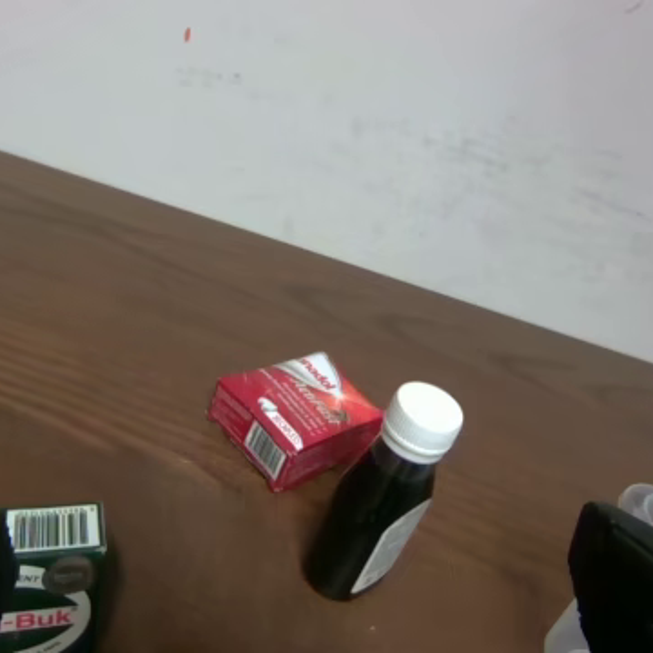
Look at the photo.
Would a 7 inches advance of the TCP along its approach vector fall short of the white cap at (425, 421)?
no
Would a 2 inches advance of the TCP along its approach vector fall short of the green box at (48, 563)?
yes
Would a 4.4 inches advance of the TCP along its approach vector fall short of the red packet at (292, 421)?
yes
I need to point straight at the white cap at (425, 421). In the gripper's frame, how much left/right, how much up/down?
right by 6.1 centimeters, then down by 6.8 centimeters
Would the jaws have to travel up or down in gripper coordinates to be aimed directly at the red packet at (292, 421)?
down
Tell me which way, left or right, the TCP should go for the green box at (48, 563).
left
